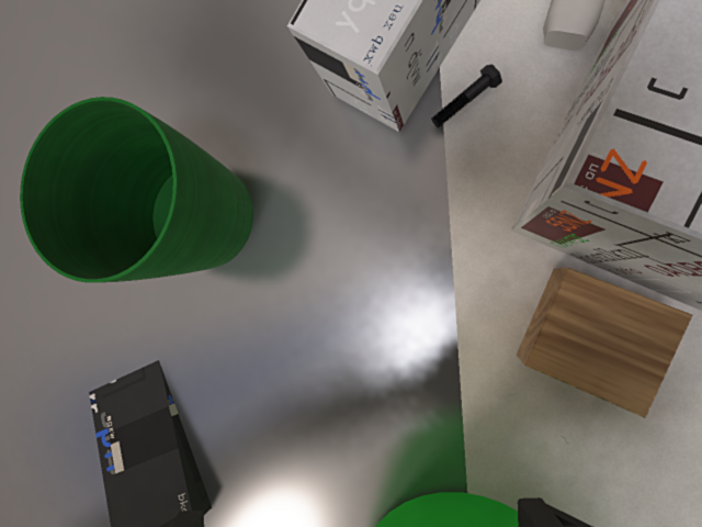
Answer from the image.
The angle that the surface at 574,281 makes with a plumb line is 90°.
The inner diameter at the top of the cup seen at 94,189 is 55 millimetres.
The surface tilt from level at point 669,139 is 0°.
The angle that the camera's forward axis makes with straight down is 14°.
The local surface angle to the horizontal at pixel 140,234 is 83°.
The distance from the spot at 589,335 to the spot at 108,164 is 178 millimetres.
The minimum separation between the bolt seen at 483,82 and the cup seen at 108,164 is 79 millimetres.
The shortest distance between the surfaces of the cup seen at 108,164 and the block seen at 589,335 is 113 millimetres.
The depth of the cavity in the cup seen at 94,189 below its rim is 55 millimetres.
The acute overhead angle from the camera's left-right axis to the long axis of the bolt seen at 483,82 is 38°.
